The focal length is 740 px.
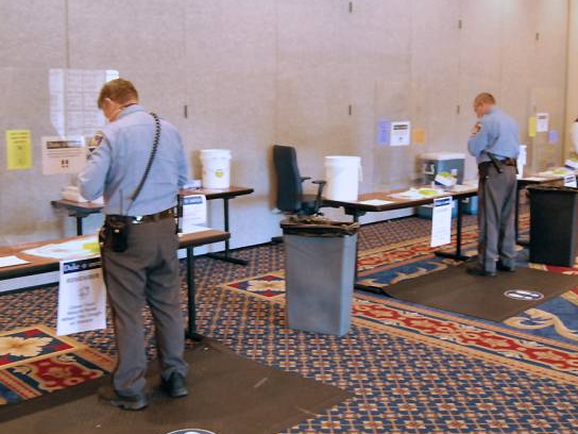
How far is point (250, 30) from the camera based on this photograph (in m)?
6.79

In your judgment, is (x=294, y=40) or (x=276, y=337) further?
(x=294, y=40)

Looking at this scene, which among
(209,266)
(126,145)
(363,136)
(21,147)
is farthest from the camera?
(363,136)

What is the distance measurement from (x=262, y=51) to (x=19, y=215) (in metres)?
2.76

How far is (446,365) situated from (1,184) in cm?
335

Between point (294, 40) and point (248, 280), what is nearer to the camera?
point (248, 280)

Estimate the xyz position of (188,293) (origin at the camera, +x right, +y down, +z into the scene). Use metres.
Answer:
(-0.58, 0.44, 4.29)

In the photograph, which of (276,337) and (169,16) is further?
(169,16)

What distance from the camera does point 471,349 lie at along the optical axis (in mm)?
4222

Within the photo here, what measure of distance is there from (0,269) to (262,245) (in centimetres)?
403

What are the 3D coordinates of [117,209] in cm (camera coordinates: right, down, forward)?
(-76, -4, 329)

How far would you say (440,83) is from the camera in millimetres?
9153

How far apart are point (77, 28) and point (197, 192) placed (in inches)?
61.0

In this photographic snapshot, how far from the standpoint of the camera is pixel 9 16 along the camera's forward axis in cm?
518

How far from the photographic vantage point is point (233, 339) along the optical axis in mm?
4385

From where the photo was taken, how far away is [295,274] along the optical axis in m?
4.52

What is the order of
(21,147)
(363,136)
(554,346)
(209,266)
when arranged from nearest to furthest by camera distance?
(554,346) < (21,147) < (209,266) < (363,136)

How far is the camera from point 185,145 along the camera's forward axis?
6329 millimetres

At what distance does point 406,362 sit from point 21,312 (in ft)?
8.57

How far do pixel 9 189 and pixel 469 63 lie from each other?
6.38m

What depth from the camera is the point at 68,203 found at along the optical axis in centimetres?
535

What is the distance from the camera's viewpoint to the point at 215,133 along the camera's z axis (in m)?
6.60

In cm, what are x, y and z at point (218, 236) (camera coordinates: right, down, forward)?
(-39, 11, 408)
